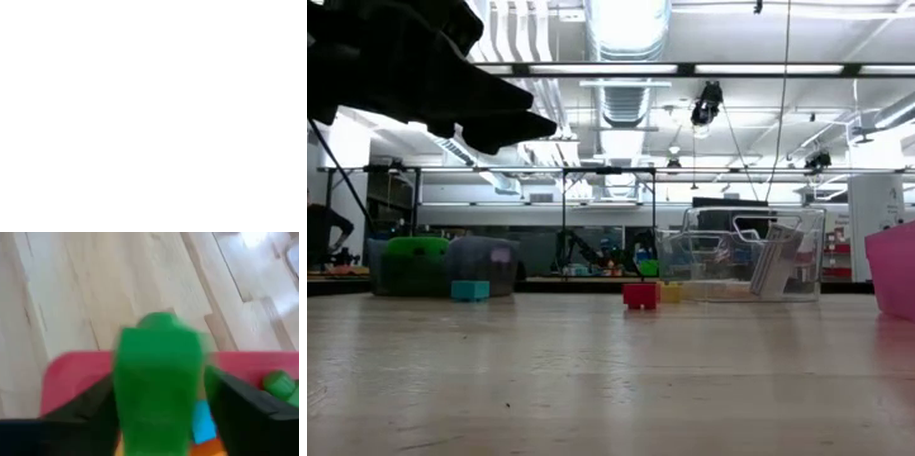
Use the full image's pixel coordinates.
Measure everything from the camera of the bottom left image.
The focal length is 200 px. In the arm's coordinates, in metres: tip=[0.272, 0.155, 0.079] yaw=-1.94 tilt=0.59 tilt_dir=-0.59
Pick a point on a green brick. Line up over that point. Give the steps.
Green brick: pixel (156, 381)
Going straight down, the gripper lands at: (168, 376)
Offset right in the picture ~ -0.012 m
Offset up in the picture ~ -0.004 m
Picture right, in the arm's axes = (cos(yaw), sin(yaw)) = (cos(-1.94), sin(-1.94)) = (-0.361, -0.933)
Picture up, in the arm's axes = (-sin(yaw), cos(yaw)) = (0.933, -0.361)
Move = offset right * picture right + offset up * picture up = -0.012 * (-0.361, -0.933) + (-0.004) * (0.933, -0.361) = (0.001, 0.013) m
New position = tip + move = (0.272, 0.155) + (0.001, 0.013) = (0.273, 0.168) m
Distance to move = sqrt(0.001**2 + 0.013**2) = 0.013 m
Lined up before moving (within 0.02 m)? 0.013 < 0.02, so yes
